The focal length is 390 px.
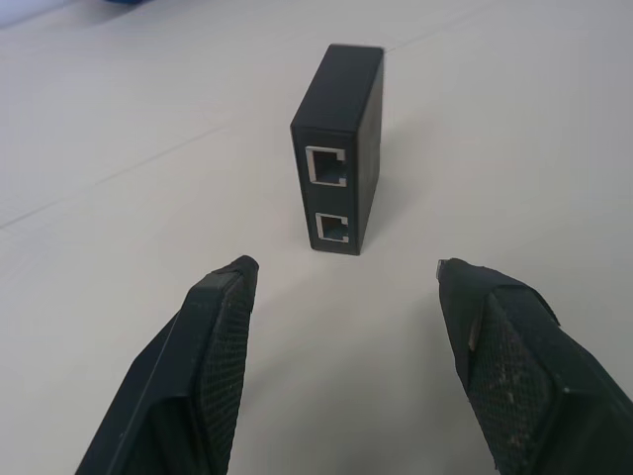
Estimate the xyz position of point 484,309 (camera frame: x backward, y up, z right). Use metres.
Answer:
(-0.074, -0.013, 0.032)

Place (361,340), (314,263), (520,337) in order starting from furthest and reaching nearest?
(314,263) > (361,340) > (520,337)

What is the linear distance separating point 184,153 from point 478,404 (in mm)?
187

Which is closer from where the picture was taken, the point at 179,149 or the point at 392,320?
the point at 392,320

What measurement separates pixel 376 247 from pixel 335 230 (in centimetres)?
1.9

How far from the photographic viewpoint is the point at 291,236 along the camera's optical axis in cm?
15.6

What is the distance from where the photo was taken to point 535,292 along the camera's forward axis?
0.074 m

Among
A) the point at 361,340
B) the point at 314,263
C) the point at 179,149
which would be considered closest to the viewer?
the point at 361,340

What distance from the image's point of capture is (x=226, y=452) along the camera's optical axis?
71 mm

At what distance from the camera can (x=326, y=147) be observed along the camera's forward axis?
4.52 inches

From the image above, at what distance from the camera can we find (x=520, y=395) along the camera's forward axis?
62 millimetres

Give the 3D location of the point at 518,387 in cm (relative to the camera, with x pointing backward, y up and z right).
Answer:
(-6.2, -2.4, 3.3)

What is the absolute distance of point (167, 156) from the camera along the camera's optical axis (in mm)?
213

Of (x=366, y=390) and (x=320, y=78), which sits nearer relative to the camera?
(x=366, y=390)

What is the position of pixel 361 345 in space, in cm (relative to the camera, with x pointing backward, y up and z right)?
(-10.7, -2.9, 1.2)

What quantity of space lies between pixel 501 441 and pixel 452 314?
0.085 feet

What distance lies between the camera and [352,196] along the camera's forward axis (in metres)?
0.123

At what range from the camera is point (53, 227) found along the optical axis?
0.635 feet

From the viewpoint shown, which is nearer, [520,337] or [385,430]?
[520,337]

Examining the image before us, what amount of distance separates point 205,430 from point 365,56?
0.121 meters

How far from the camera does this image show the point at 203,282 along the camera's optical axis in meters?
0.082

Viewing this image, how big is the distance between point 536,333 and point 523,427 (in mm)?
15

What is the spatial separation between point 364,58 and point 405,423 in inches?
4.38
